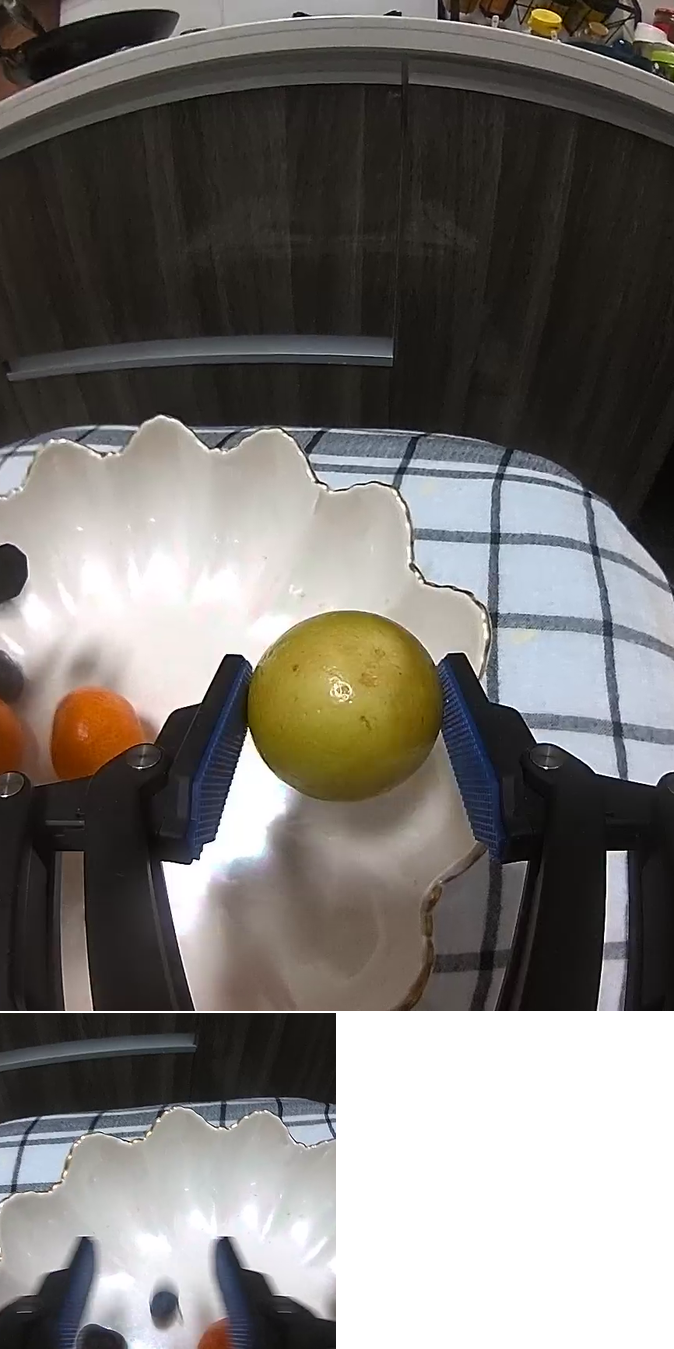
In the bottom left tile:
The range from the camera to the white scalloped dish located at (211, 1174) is 9 inches.
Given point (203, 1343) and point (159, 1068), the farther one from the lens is point (159, 1068).
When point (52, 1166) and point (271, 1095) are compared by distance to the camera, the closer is point (52, 1166).
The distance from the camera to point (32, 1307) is 3 inches.
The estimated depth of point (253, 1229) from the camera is 9 inches.
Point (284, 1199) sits 9 inches from the camera.
